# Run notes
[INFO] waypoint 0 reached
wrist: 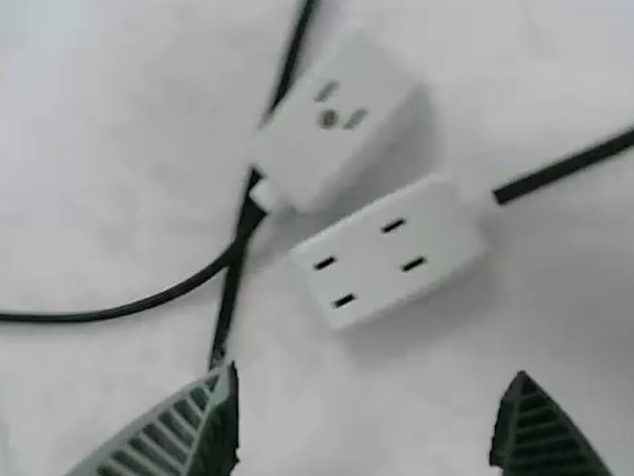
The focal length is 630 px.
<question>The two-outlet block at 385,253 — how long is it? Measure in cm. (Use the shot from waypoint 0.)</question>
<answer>Approximately 4.7 centimetres</answer>
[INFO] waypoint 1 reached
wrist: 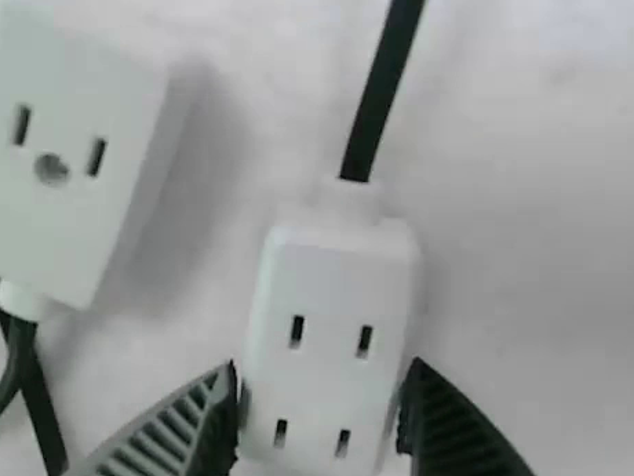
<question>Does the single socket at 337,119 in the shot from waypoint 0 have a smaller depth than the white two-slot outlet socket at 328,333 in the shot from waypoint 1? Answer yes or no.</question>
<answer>No</answer>
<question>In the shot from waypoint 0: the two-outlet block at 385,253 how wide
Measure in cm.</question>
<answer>Approximately 2.7 centimetres</answer>
